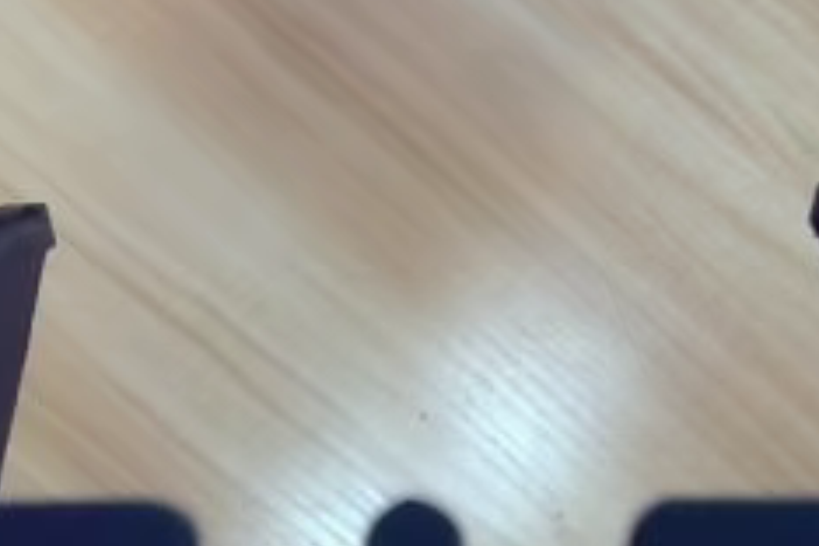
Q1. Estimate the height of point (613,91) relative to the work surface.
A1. Its height is 0.0 cm.

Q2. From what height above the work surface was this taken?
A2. It's 30.4 cm up.

